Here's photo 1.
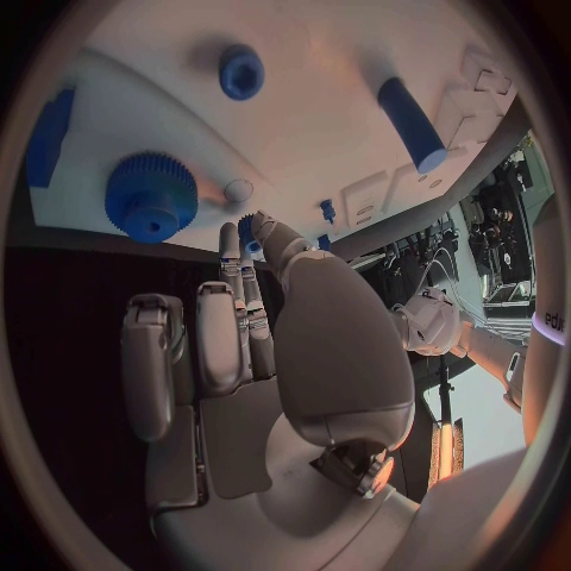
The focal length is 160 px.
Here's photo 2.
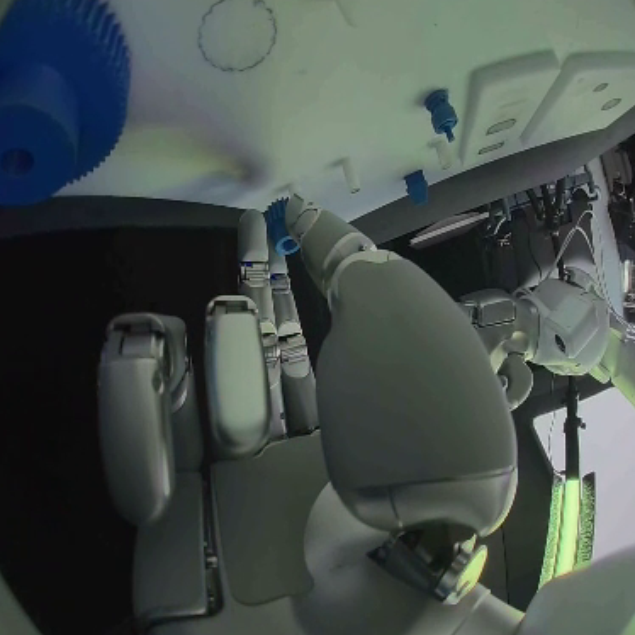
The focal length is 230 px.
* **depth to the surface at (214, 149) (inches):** 3.5
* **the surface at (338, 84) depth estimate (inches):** 2.9
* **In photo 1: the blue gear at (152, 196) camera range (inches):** 2.6
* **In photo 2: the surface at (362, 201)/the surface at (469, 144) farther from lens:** surface at (362, 201)
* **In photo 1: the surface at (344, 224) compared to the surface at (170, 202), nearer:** surface at (170, 202)
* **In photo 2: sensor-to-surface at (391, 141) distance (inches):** 5.0
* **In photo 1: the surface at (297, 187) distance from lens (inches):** 5.1
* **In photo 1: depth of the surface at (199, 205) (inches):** 4.3
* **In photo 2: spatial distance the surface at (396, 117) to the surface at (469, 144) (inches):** 3.1
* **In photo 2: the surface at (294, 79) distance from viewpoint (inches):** 2.6
